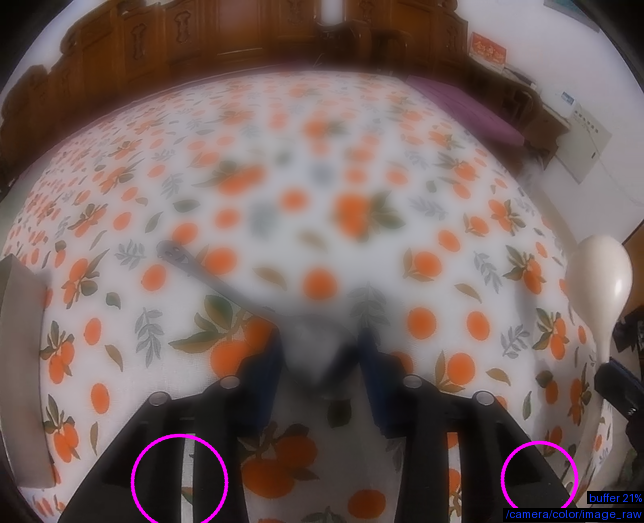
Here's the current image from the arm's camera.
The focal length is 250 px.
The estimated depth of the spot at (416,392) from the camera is 7 centimetres.
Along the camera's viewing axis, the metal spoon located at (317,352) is 11 centimetres out.
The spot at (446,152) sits 25 centimetres from the camera.
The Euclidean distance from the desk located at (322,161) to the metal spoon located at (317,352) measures 17 centimetres.
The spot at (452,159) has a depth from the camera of 24 centimetres.
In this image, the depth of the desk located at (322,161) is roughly 21 centimetres.
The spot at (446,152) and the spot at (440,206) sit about 12 centimetres from each other.
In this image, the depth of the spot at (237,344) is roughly 13 centimetres.
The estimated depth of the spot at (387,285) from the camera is 15 centimetres.
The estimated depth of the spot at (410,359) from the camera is 13 centimetres.
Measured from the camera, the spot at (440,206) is 20 centimetres away.
